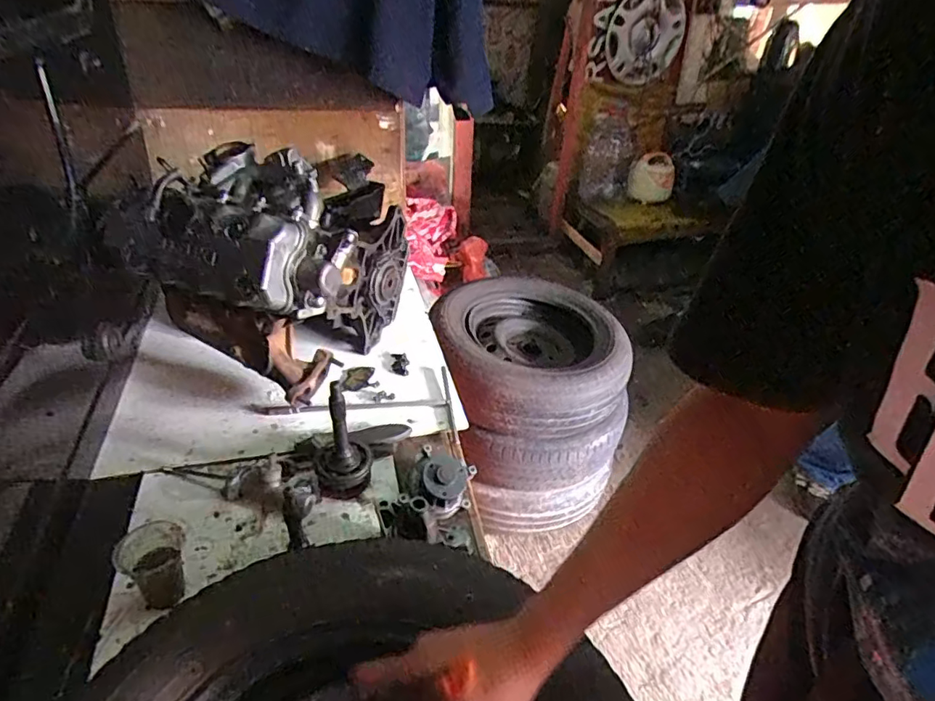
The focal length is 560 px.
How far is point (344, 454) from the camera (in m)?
0.742
